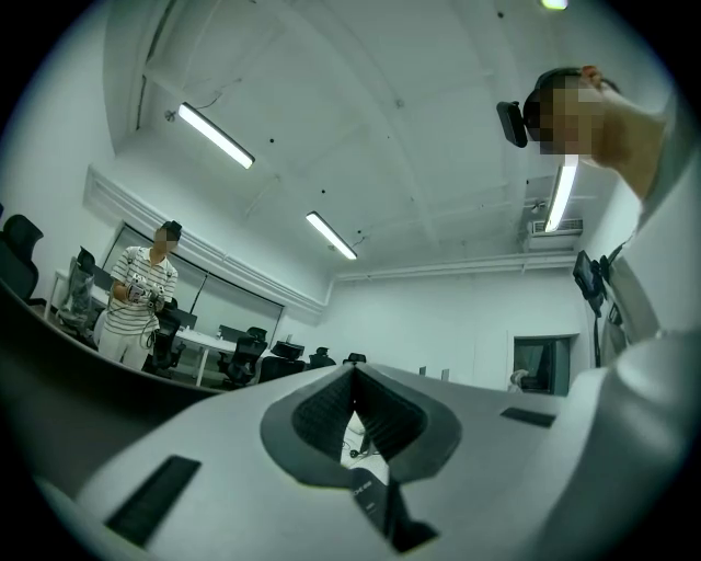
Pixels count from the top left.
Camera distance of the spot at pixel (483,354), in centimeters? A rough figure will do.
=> roughly 206 cm
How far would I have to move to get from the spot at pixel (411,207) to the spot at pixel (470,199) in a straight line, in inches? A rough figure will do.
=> roughly 37 in
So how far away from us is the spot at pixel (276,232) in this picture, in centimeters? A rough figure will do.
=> roughly 340 cm
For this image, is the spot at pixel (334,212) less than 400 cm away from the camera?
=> yes
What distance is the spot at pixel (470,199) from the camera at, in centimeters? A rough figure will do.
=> roughly 207 cm
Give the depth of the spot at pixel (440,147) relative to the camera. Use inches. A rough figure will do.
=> roughly 61 in
